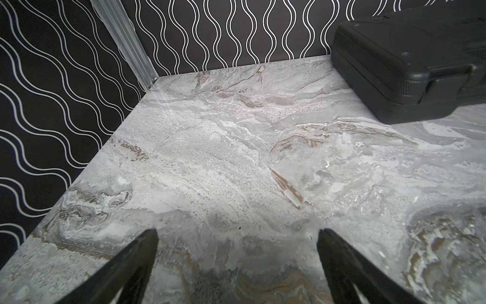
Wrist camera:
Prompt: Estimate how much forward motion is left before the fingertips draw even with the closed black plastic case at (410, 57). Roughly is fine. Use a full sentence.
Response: In the gripper's forward direction, the gap from the tips to the closed black plastic case at (410, 57) measures 138 mm.

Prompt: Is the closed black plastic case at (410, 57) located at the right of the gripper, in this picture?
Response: Yes

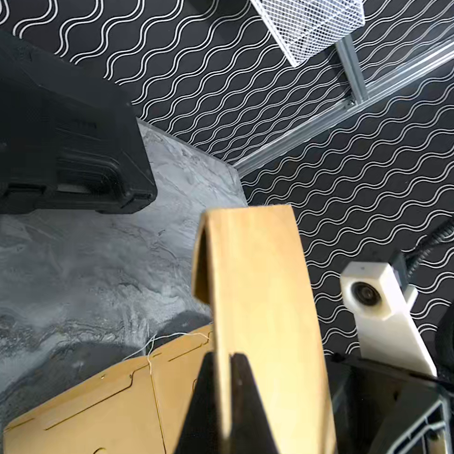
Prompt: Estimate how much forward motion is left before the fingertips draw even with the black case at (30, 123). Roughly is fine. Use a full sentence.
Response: In the gripper's forward direction, the gap from the tips to the black case at (30, 123) measures 259 mm.

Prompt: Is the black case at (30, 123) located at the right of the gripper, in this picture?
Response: No

